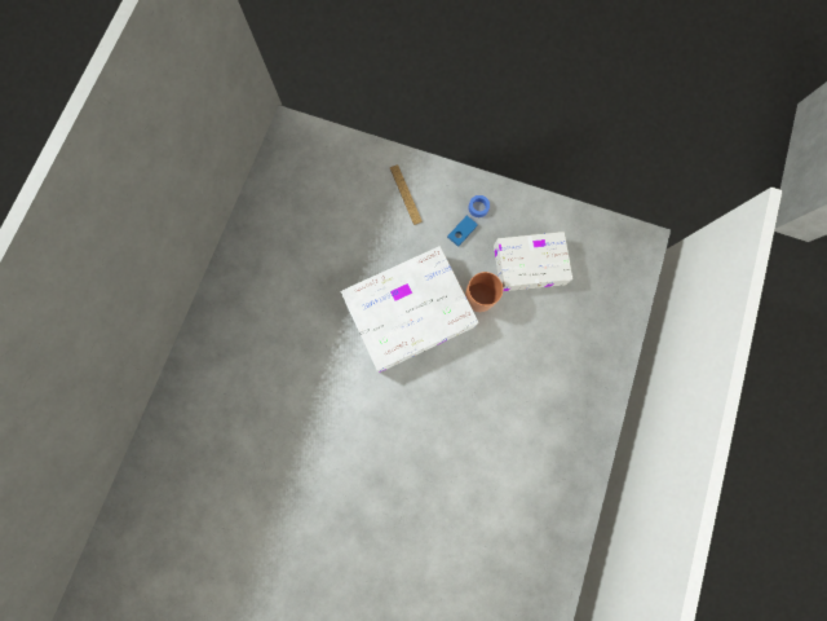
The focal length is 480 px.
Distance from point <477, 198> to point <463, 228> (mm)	78 millimeters
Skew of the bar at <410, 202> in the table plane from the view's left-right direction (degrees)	68°
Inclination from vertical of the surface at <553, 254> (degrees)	90°
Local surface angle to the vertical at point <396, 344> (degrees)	90°
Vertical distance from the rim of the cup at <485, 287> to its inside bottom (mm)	82 millimeters
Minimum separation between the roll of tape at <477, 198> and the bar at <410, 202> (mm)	112 millimeters
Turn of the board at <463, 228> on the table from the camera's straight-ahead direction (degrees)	39°
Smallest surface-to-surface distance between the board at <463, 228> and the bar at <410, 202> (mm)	68 millimeters
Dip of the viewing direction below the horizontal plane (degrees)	79°
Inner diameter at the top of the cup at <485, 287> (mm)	69 millimeters
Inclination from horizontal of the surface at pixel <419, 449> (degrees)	0°
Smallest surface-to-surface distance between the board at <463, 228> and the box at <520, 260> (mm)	58 millimeters
